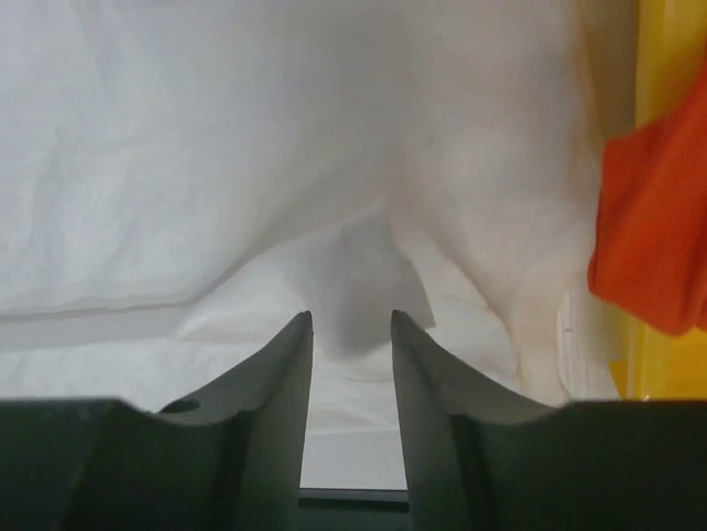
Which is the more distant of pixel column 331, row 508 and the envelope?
not visible
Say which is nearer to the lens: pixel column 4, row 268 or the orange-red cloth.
orange-red cloth
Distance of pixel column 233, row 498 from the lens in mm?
62
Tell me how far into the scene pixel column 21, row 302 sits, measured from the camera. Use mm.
322
